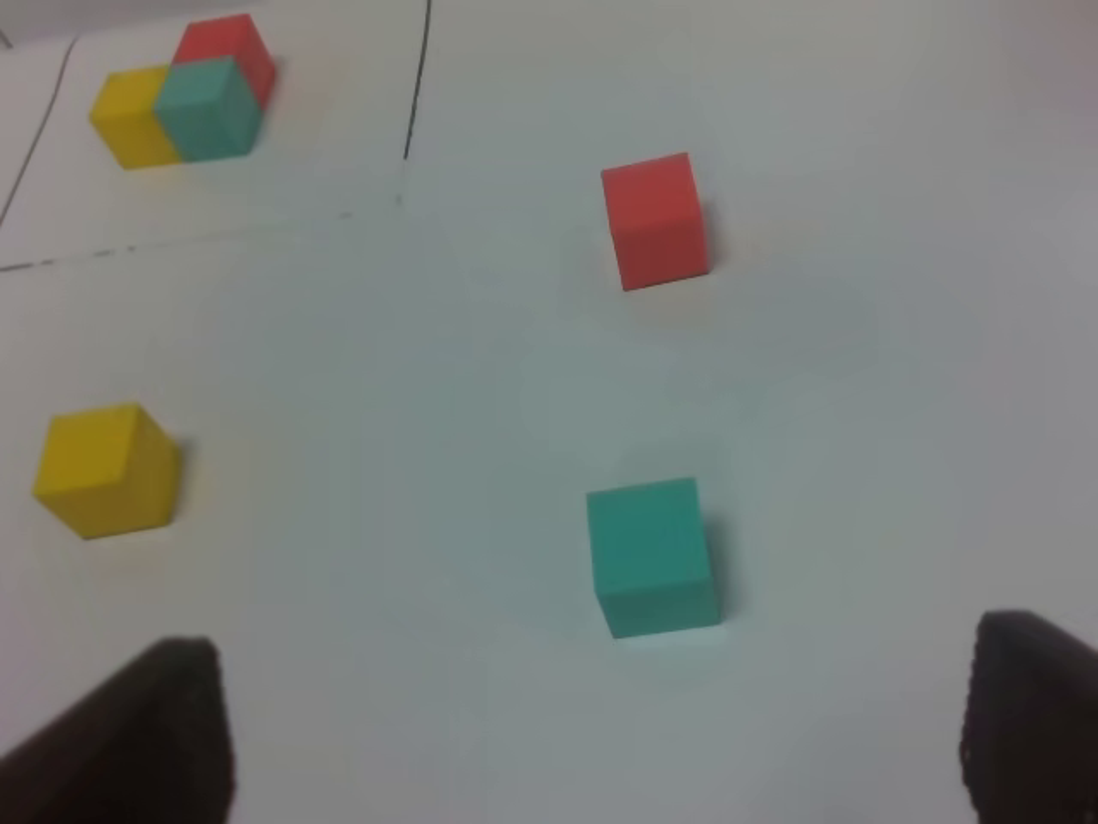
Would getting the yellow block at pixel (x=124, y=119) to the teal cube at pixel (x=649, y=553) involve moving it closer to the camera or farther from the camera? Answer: Closer.
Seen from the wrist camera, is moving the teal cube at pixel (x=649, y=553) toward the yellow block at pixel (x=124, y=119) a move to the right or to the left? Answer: Left.
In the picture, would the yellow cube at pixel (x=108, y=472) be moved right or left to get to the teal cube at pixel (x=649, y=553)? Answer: Right.
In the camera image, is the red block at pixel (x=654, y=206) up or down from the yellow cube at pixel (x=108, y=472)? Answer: Up.
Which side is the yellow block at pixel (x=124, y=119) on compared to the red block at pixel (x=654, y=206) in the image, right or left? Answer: Left.
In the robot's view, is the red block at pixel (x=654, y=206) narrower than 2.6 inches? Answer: Yes.
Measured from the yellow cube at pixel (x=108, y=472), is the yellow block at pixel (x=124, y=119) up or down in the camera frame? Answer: Up.
